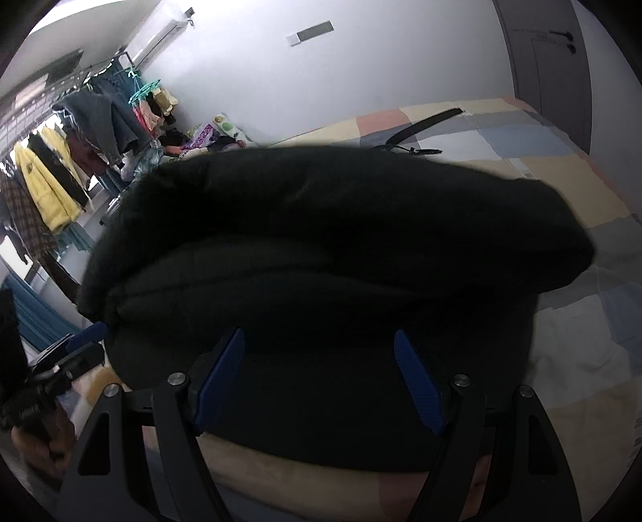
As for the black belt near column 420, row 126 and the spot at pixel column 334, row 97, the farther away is the spot at pixel column 334, row 97.
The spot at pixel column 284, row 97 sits 1.6 m from the camera.
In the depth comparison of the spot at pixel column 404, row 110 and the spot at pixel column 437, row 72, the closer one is the spot at pixel column 404, row 110.
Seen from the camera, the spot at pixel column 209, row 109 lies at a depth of 1.7 m.
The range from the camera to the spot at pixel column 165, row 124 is 1.7 m.
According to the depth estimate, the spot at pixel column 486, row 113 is 0.6 m from the camera.
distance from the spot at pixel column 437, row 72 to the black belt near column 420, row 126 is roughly 1.2 m
